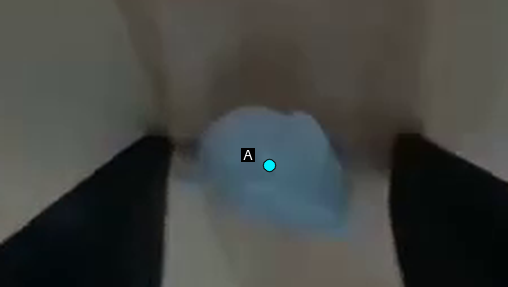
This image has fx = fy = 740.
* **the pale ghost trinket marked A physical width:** 0.8 inches
